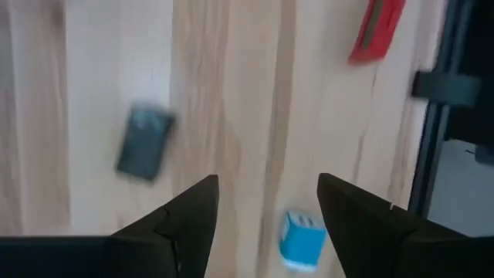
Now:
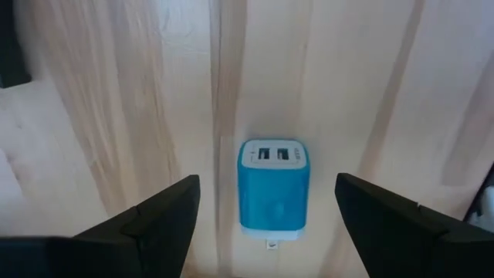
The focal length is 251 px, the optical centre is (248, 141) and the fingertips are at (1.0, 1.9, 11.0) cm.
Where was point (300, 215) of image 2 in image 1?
[316, 256]
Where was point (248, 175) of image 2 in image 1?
[292, 229]
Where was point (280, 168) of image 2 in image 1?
[311, 228]
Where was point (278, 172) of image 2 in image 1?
[309, 230]
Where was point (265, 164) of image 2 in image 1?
[302, 225]
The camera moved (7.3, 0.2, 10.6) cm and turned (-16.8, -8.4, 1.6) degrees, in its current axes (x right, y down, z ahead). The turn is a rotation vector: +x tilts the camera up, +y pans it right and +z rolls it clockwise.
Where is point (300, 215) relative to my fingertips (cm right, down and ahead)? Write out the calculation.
Match in image 1: (316, 256)
Lens distortion: small
Without the rotation = (316, 256) rotated by (16.8, 8.4, -1.6) degrees = (352, 177)
Parallax in x = 352 - 300 = 52 px
Pixels from centre = 352 - 248 = 104 px
Depth = (focal length * move right - pixels from centre * move ahead) / parallax = (251 * 7.3 - 104 * 10.6) / 52 = (1832.3 - 1102.4) / 52 = 729.9 / 52 = 14.0 cm
Right of the camera = (x - centre x) * depth / focal length = (300 - 248) * 14.0 / 251 = 2.9 cm
Down from the camera = (y - centre y) * depth / focal length = (215 - 141) * 14.0 / 251 = 4.1 cm
Offset = (right, down, depth) - fingertips = (2.9, 4.1, 14.0) - (1.0, 1.9, 11.0) = (1.9, 2.2, 3.0) cm
Would closing now pinch that exact spot? no
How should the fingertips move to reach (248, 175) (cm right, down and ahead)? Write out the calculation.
Match in image 1: (292, 229)
Lens distortion: small
Without the rotation = (292, 229) rotated by (16.8, 8.4, -1.6) degrees = (329, 152)
Parallax in x = 329 - 248 = 81 px
Pixels from centre = 329 - 248 = 81 px
Depth = (focal length * move right - pixels from centre * move ahead) / parallax = (251 * 7.3 - 81 * 10.6) / 81 = (1832.3 - 858.6) / 81 = 973.7 / 81 = 12.0 cm
Right of the camera = (x - centre x) * depth / focal length = (248 - 248) * 12.0 / 251 = 0.0 cm
Down from the camera = (y - centre y) * depth / focal length = (175 - 141) * 12.0 / 251 = 1.6 cm
Offset = (right, down, depth) - fingertips = (0.0, 1.6, 12.0) - (1.0, 1.9, 11.0) = (-1.0, -0.3, 1.0) cm
Would closing now pinch that exact spot? maybe
